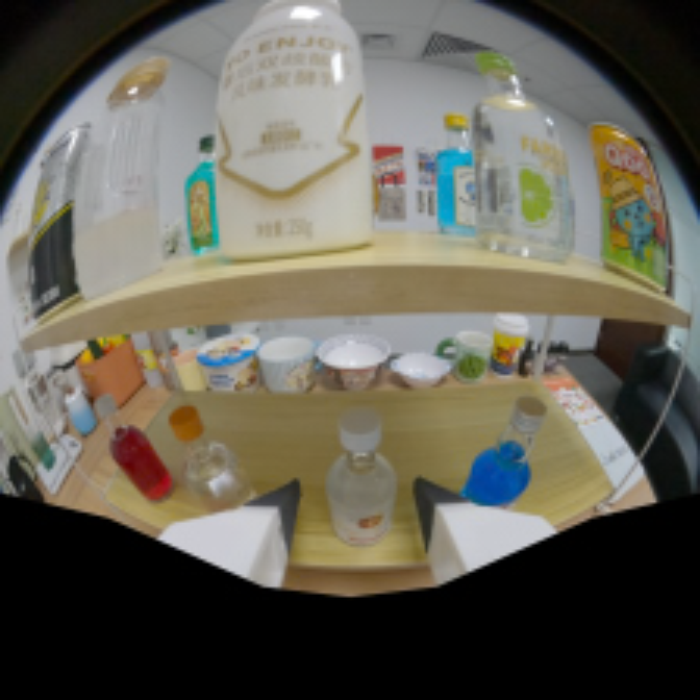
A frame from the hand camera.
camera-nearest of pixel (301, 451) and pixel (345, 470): pixel (345, 470)
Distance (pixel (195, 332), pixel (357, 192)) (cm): 134
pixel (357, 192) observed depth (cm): 7
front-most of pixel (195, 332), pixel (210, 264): pixel (210, 264)
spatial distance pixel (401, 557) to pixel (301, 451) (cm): 13
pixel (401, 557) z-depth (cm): 13
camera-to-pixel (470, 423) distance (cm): 24
